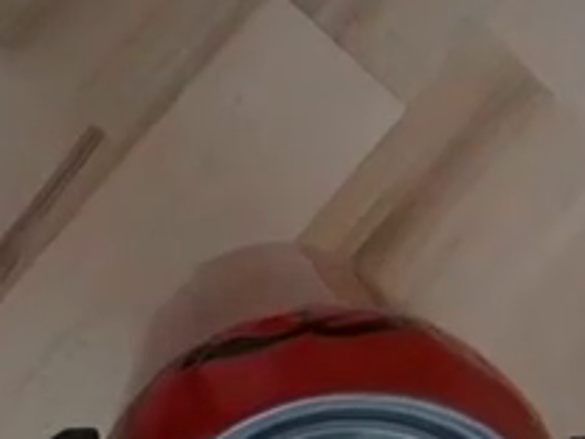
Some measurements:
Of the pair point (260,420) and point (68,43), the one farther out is point (68,43).
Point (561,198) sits 8.8 in from the camera.
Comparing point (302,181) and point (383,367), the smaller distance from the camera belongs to point (383,367).
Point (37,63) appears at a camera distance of 8.2 in.
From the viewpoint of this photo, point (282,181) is 8.5 in away.
